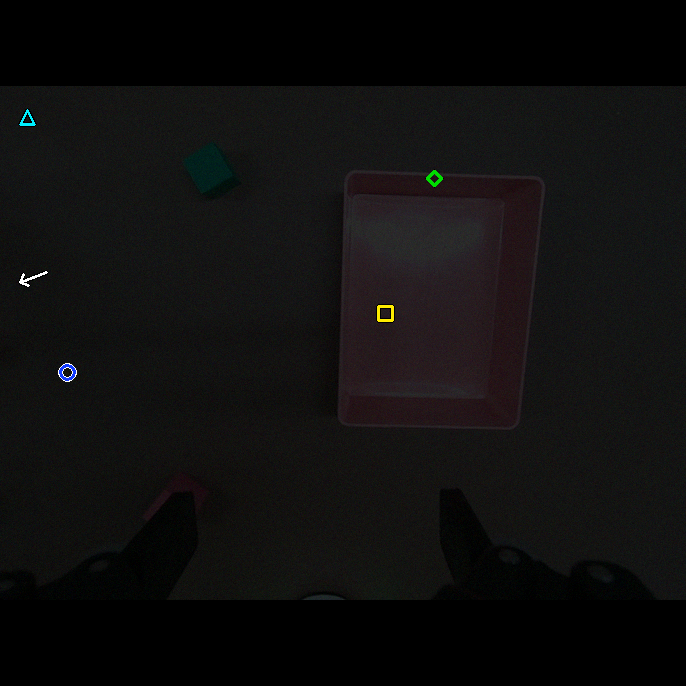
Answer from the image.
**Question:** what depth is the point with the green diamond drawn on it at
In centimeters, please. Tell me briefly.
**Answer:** 50.2 centimetres, roughly.

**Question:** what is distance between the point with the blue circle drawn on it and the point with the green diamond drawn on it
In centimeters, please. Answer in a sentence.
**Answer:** My estimate is 60.7 centimetres.

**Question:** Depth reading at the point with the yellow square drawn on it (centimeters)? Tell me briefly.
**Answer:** About 62.3 centimetres from the camera.

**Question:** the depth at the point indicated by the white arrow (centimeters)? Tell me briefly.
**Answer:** Looks like 60.9 centimetres.

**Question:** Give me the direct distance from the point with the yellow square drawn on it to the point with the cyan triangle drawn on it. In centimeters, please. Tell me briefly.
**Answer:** approx 56.5 centimetres

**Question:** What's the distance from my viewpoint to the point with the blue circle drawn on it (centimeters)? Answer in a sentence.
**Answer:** I'd say 63.8 centimetres.

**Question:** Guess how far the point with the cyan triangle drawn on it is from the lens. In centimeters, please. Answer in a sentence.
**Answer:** It's 56.5 centimetres away.

